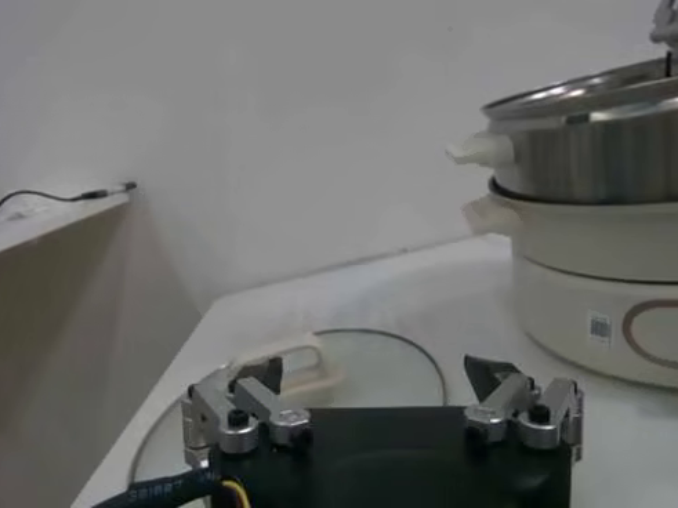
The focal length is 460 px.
- The lid seen at 361,362 is how far from the camera in centimetres? No need to be exact.
= 47
- Along the viewing direction, how far away is pixel 340,362 in centimetres? No need to be exact.
= 48
- Which is the more distant of pixel 7,388 and pixel 211,97?
= pixel 7,388
- Depth reading at pixel 584,347 in centimetres? No need to be exact.
= 35
